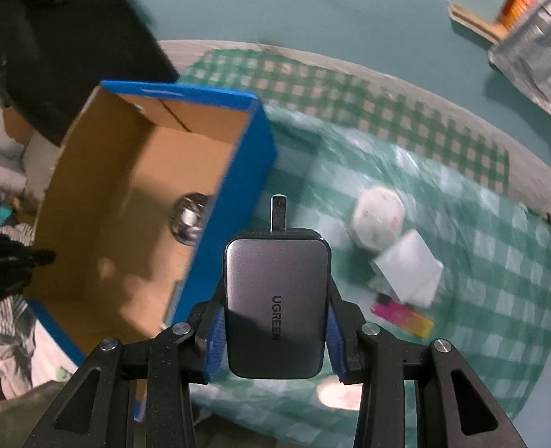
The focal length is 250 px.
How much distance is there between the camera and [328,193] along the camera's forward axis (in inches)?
10.66

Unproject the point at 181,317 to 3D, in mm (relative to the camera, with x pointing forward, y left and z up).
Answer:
(172, 72, -72)

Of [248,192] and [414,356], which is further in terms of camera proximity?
[248,192]

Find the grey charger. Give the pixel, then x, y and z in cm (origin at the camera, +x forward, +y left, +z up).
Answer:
(276, 305), at (9.0, 0.0, -3.1)

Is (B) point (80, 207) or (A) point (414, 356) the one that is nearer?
(A) point (414, 356)

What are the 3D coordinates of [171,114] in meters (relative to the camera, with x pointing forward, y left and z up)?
(0.260, 0.126, 0.131)

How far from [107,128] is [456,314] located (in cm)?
50.4

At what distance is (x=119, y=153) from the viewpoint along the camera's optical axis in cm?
30.1

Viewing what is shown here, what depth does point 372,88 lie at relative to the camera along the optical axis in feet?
2.03

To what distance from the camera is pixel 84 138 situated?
23.2 cm

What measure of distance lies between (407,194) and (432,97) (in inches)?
22.11

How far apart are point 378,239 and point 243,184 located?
14.3 centimetres

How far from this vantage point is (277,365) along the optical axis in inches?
3.64

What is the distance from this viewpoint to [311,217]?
0.883 ft

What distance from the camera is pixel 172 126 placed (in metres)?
0.30

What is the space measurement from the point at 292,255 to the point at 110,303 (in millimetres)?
325

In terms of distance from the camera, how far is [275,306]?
0.296ft

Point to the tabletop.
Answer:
(488, 240)

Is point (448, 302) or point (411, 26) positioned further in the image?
point (411, 26)
